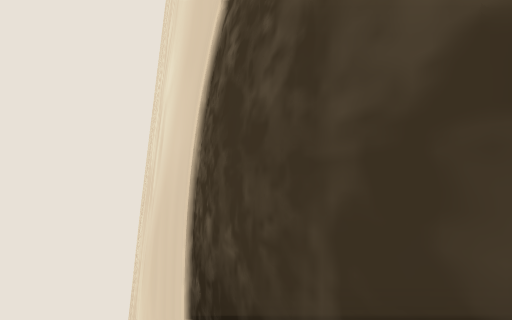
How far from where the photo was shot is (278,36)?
0.168m

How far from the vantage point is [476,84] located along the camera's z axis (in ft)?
0.201

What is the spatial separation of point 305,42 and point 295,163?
8.0 cm

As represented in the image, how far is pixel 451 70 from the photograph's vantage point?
0.067 m

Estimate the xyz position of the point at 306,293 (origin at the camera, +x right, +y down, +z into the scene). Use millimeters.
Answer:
(27, 72, 111)

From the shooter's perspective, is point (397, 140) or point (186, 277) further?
point (186, 277)

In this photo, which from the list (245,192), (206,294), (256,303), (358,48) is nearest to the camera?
(358,48)

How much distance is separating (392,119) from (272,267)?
0.379 feet

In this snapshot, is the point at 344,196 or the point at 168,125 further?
the point at 344,196

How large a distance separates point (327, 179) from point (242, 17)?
237 mm

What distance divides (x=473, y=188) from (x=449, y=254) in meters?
0.021

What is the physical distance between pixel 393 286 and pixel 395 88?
7.5 centimetres

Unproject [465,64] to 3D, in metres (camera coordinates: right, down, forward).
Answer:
(0.065, -0.030, 0.064)

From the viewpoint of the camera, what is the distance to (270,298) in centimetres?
13.9

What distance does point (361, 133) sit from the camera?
0.093m

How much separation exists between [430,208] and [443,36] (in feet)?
0.190

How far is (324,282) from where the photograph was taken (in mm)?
102

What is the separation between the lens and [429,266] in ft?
0.218

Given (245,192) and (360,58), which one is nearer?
(360,58)

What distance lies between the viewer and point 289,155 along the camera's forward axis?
0.138 m

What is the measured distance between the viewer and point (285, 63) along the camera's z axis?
6.06 inches

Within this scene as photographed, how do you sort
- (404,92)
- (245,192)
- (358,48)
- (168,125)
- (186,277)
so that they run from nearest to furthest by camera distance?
(168,125), (404,92), (358,48), (245,192), (186,277)

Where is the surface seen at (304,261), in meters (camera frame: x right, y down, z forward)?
(0.027, 0.057, 0.115)
